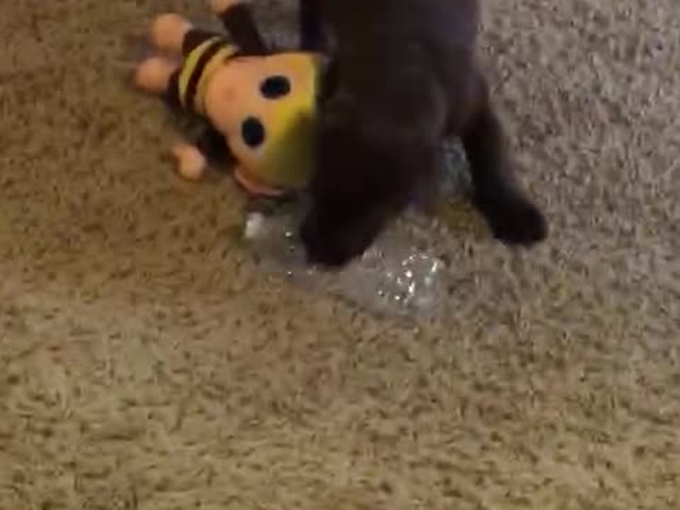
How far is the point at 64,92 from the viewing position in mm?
1548

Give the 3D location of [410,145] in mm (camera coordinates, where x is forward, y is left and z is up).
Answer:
(1309, -59, 92)

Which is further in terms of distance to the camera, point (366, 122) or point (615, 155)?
point (615, 155)

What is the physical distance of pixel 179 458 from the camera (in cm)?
125

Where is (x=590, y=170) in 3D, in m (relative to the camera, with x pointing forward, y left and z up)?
(1.54, -0.25, 0.08)

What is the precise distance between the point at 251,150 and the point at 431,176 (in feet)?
0.56

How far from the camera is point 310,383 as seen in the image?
132cm

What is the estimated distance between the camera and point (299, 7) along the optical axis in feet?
5.23

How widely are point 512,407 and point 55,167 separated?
49 centimetres

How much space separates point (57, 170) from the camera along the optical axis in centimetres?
148

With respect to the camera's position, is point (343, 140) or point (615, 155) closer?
point (343, 140)

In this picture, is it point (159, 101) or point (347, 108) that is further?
point (159, 101)

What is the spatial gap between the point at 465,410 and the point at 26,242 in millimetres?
425

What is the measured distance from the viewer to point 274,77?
1420mm

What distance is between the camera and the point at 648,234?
1.49 m

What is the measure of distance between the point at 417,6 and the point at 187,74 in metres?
0.26

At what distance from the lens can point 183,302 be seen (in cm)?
138

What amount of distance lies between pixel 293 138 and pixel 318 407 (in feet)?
0.80

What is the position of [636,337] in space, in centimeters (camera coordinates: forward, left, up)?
(139, -27, -7)

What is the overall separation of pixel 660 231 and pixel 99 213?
53 centimetres

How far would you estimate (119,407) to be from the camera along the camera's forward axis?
1.29 metres
